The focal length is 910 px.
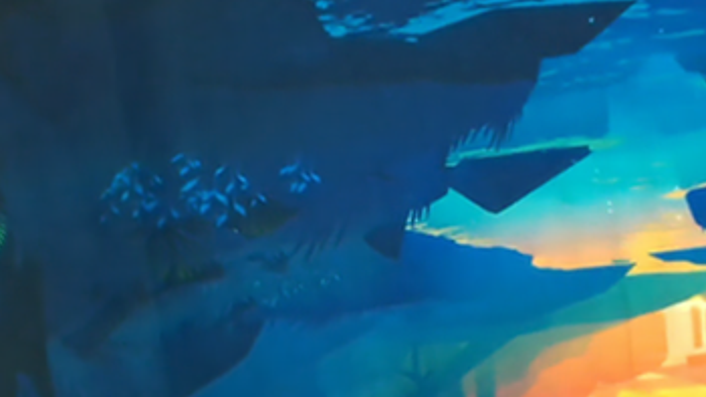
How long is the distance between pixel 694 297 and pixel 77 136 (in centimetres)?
31.0

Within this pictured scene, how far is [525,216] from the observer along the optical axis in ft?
1.459

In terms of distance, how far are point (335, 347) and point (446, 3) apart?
175mm

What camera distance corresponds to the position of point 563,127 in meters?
0.443

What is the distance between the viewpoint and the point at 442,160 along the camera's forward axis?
1.454ft

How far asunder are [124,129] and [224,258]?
0.078 metres

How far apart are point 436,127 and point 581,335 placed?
125 mm

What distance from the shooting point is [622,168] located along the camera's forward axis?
44.4 centimetres

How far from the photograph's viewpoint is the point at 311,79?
0.441 m

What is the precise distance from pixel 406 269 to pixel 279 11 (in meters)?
0.138

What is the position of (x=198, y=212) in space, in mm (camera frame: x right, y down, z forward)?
(-75, 7, 442)

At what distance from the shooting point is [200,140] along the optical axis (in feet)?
1.445

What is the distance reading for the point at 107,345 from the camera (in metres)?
0.442

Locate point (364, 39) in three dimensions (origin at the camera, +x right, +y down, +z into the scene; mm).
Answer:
(5, -76, 441)

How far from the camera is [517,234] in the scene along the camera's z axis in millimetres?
445

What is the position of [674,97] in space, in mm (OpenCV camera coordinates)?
(156, -49, 443)

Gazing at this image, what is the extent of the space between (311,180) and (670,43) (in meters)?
0.185

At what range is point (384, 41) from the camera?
0.441 metres
